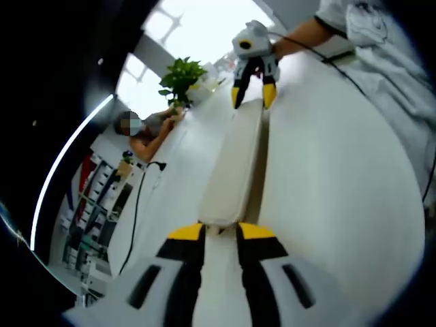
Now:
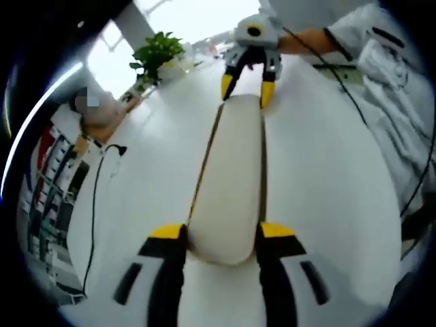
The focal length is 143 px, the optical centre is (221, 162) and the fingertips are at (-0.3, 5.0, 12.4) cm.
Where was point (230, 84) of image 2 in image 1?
[238, 94]
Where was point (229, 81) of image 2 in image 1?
[237, 92]
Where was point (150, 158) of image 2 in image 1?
[186, 167]
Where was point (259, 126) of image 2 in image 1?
[260, 125]
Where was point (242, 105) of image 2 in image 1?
[249, 110]
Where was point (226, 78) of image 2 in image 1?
[234, 89]
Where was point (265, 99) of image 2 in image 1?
[267, 101]
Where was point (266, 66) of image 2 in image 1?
[265, 71]
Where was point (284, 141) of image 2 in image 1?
[286, 133]
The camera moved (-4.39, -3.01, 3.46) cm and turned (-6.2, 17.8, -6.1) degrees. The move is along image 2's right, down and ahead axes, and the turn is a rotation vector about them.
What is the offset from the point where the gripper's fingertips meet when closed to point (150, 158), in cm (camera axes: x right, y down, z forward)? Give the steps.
Match in image 1: (186, 167)
Lens distortion: too large to triangulate
Estimated depth ≈ 28.4 cm
Right of the camera ≈ -15.5 cm
Down from the camera ≈ -0.9 cm
From the fingertips = (right, down, depth) - fingertips = (-15.5, -0.9, 28.4) - (-0.3, 5.0, 12.4) = (-15.2, -5.9, 16.0) cm
Between the fingers? no
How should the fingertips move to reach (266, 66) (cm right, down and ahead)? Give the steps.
Match in image 1: (265, 71)
Lens distortion: large, but it has little effect on this depth
Corrected for the turn = (265, 71) rotated by (6.2, -17.8, 6.1) degrees = (231, 57)
Disparity in x = 231 - 266 = -35 px
Pixels from centre = 231 - 221 = 10 px
Depth = (focal length * move right - pixels from centre * move ahead) / disparity = (143 * (-4.39) - 10 * 3.46) / (-35) = (-627.77 - 34.6) / (-35) = -662.37 / (-35) = 18.9 cm
Right of the camera ≈ 7.5 cm
Down from the camera ≈ -15.9 cm
From the fingertips = (right, down, depth) - fingertips = (7.5, -15.9, 18.9) - (-0.3, 5.0, 12.4) = (7.8, -20.9, 6.5) cm
Between the fingers? no
